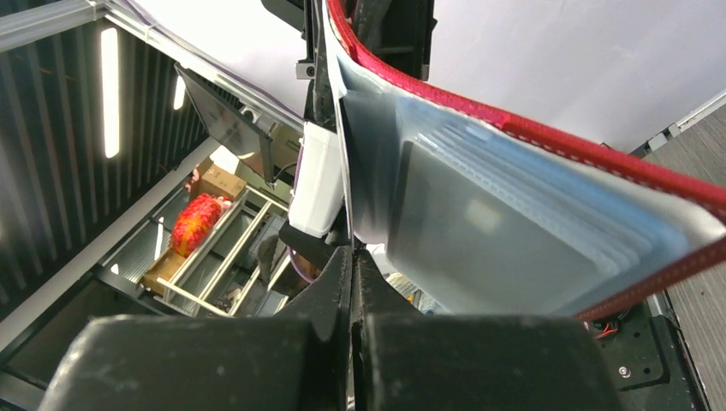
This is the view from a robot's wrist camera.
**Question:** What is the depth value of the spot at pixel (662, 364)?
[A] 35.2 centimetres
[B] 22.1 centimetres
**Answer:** A

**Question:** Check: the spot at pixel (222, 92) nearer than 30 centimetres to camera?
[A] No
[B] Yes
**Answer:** A

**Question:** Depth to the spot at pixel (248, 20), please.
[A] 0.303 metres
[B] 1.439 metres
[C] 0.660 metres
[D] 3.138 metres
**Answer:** C

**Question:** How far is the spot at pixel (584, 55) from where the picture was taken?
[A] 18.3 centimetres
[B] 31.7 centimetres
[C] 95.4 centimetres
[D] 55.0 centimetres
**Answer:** D

